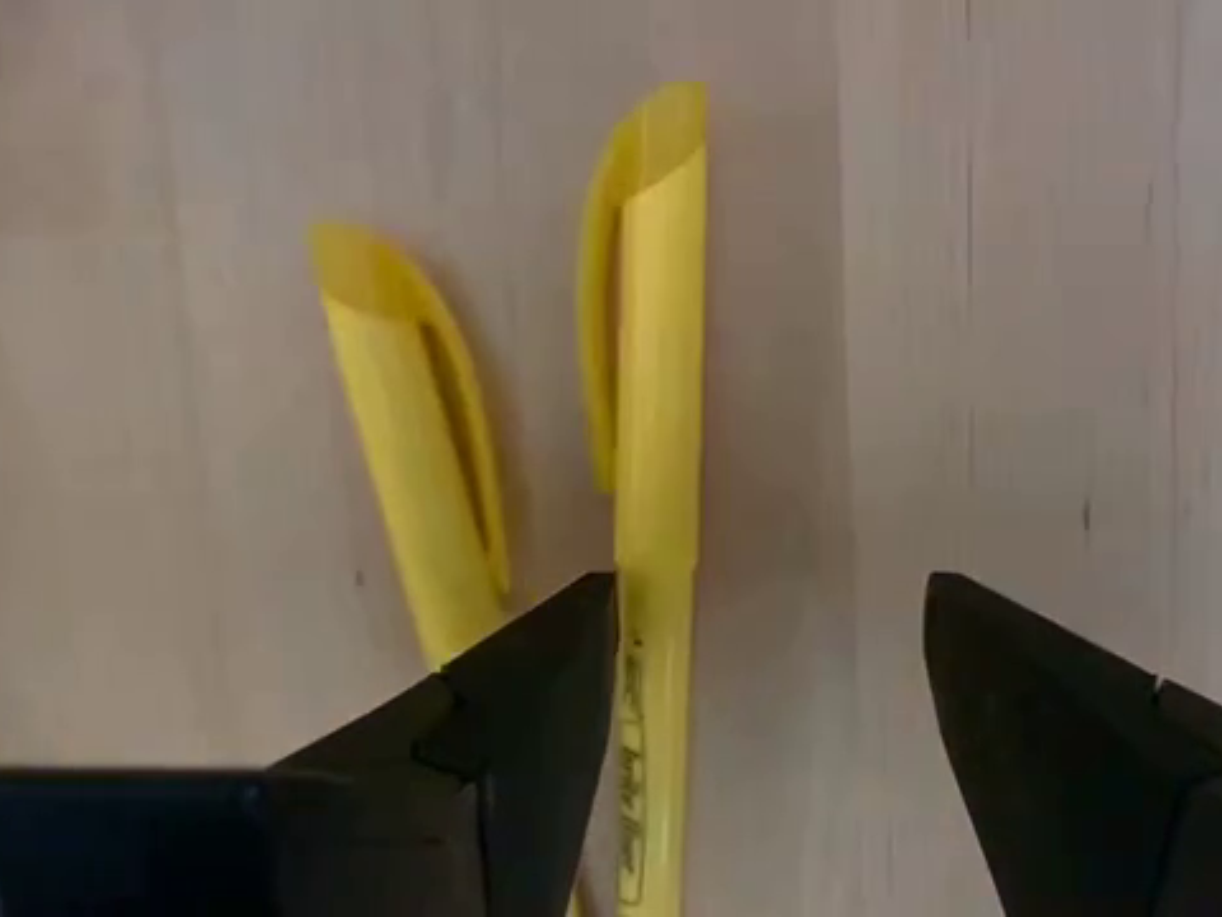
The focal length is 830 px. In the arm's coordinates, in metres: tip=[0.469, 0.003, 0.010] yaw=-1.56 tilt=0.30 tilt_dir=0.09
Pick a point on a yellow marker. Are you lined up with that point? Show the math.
Yellow marker: pixel (647, 192)
Going straight down, the gripper lands at: (773, 593)
Offset right in the picture ~ -0.016 m
Offset up in the picture ~ 0.053 m
Picture right, in the arm's axes = (cos(yaw), sin(yaw)) = (cos(-1.56), sin(-1.56)) = (0.011, -1.000)
Picture up, in the arm's axes = (-sin(yaw), cos(yaw)) = (1.000, 0.011)
Move = offset right * picture right + offset up * picture up = -0.016 * (0.011, -1.000) + 0.053 * (1.000, 0.011) = (0.053, 0.017) m
New position = tip + move = (0.469, 0.003) + (0.053, 0.017) = (0.522, 0.020) m
Distance to move = sqrt(0.053**2 + 0.017**2) = 0.056 m
Lined up (within 0.02 m)? 0.056 >= 0.02, so no
